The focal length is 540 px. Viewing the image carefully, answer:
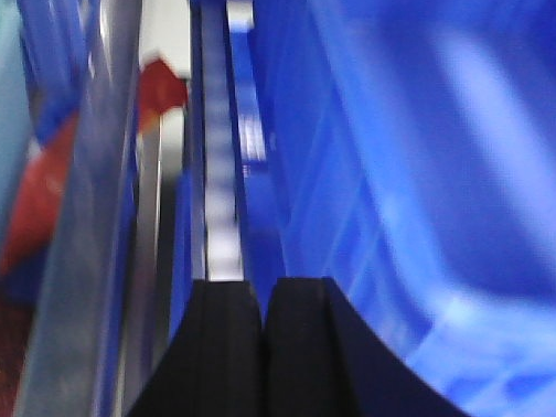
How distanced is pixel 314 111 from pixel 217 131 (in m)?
0.160

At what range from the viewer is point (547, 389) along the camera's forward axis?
0.855 ft

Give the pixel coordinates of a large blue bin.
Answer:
(436, 143)

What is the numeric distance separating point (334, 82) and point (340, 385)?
0.222 meters

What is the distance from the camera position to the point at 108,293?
32.7cm

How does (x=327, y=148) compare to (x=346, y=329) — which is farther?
(x=327, y=148)

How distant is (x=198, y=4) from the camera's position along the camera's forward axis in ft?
1.890

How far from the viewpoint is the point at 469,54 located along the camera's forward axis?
22.61 inches

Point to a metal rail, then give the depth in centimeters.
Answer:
[94, 199], 37.0 centimeters

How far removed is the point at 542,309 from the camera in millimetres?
189

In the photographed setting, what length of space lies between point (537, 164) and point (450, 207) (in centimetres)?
10.8

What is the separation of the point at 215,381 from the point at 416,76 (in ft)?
1.655

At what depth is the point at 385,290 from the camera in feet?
0.776

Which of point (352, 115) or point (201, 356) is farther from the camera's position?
point (352, 115)

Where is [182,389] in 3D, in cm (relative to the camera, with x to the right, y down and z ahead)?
(-1.4, 2.6, 8.2)

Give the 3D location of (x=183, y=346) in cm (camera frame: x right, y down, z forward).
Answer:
(-1.5, 2.3, 9.1)

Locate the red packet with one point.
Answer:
[40,188]

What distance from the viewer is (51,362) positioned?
29.0 centimetres

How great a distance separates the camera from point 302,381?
0.283 feet

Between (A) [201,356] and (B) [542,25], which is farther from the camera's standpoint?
(B) [542,25]
